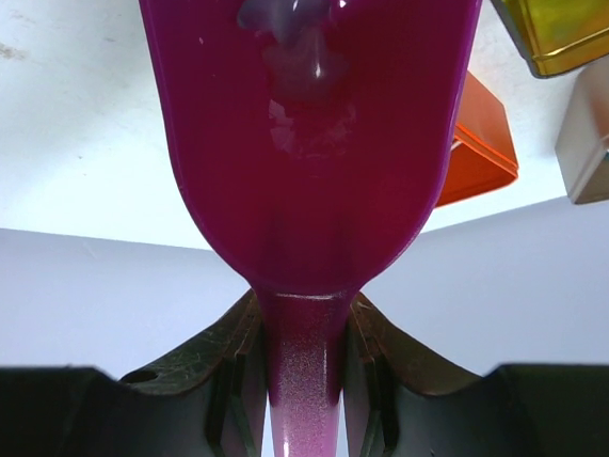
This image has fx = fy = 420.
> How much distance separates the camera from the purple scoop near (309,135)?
3.1 inches.
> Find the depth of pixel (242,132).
I'd estimate 3.1 inches.
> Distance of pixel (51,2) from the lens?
7.5 inches from the camera.
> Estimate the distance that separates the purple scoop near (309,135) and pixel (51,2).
I get 7.1 inches.
